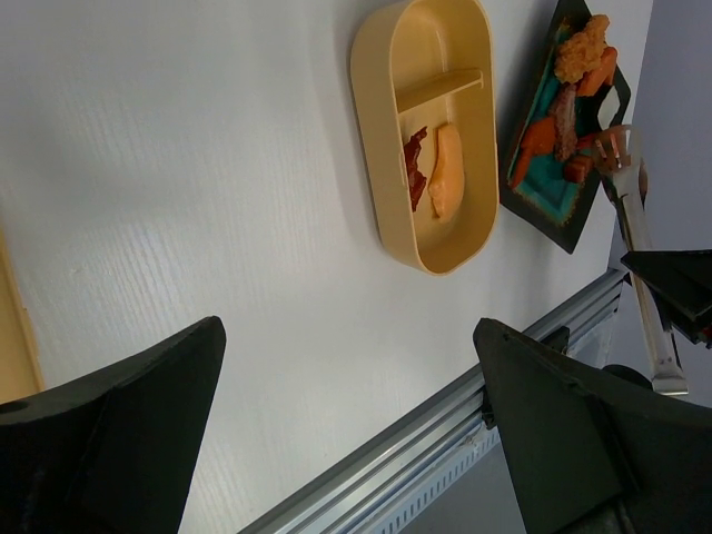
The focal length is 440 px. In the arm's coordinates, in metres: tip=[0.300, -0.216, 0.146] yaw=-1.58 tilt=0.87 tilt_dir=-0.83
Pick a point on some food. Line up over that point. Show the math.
Food: at (446, 188)
Going straight down, the gripper lands at: (198, 246)
Error right in the picture ≈ 0.201 m
Error up in the picture ≈ 0.020 m
Picture right, in the arm's axes = (cos(yaw), sin(yaw)) = (cos(-1.58), sin(-1.58)) = (-0.009, -1.000)
Picture up, in the arm's axes = (-sin(yaw), cos(yaw)) = (1.000, -0.009)
Move = error right × picture right + error up × picture up = 0.201 × (-0.009, -1.000) + 0.020 × (1.000, -0.009) = (0.018, -0.201) m
New position = tip + move = (0.300, -0.216) + (0.018, -0.201) = (0.318, -0.417) m
Distance to move = √(0.018² + (-0.201)²) = 0.202 m
Lined up already (within 0.02 m)? 0.202 ≥ 0.02, so no
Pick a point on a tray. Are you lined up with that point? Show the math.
Tray: at (421, 52)
Going straight down, the gripper lands at: (198, 246)
Error right in the picture ≈ 0.170 m
Error up in the picture ≈ 0.118 m
Picture right, in the arm's axes = (cos(yaw), sin(yaw)) = (cos(-1.58), sin(-1.58)) = (-0.009, -1.000)
Picture up, in the arm's axes = (-sin(yaw), cos(yaw)) = (1.000, -0.009)
Move = error right × picture right + error up × picture up = 0.170 × (-0.009, -1.000) + 0.118 × (1.000, -0.009) = (0.116, -0.171) m
New position = tip + move = (0.300, -0.216) + (0.116, -0.171) = (0.416, -0.387) m
Distance to move = √(0.116² + (-0.171)²) = 0.207 m
Lined up (within 0.02 m)? 0.207 ≥ 0.02, so no
